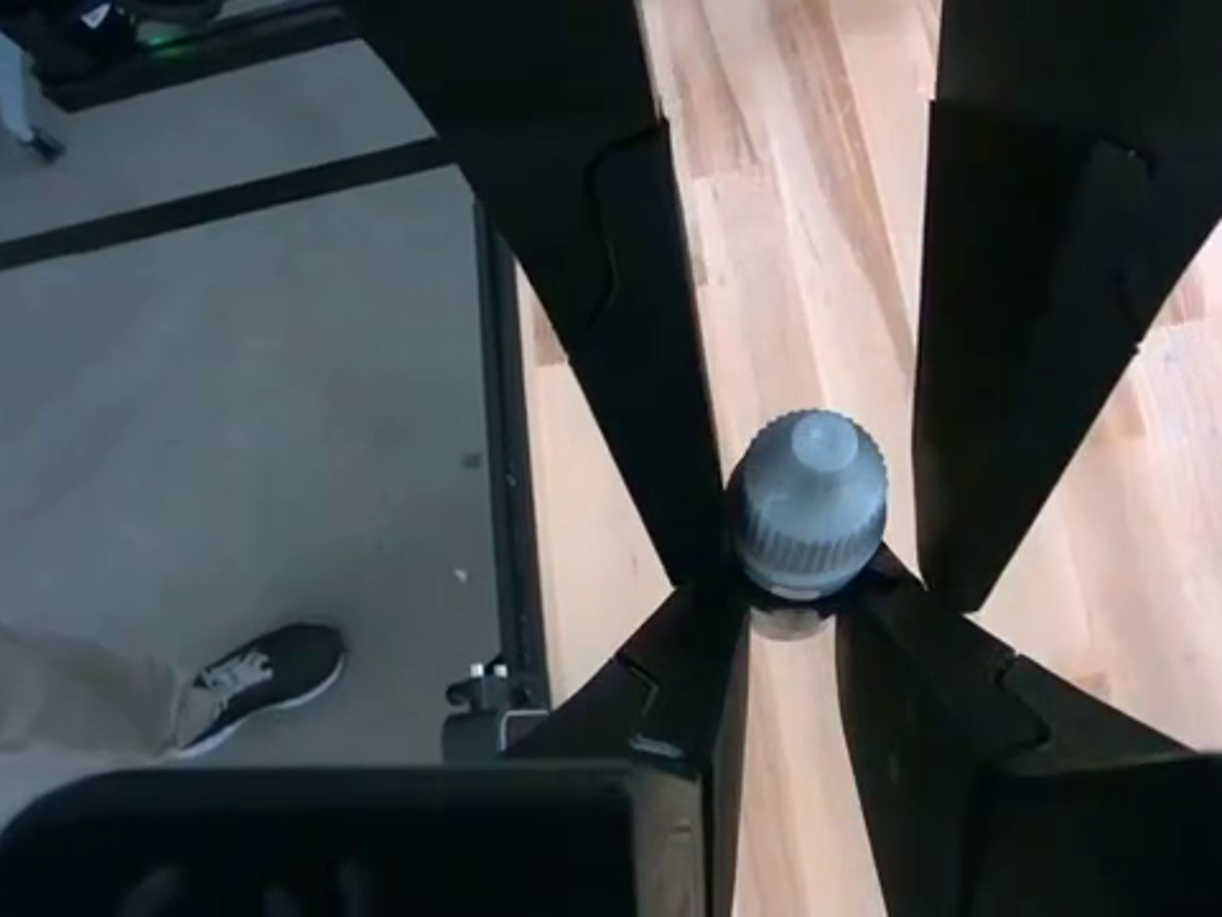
**depth from camera for the grey-white ribbed cap at (805, 505)
A: 5 cm
B: 14 cm
C: 8 cm**
C: 8 cm

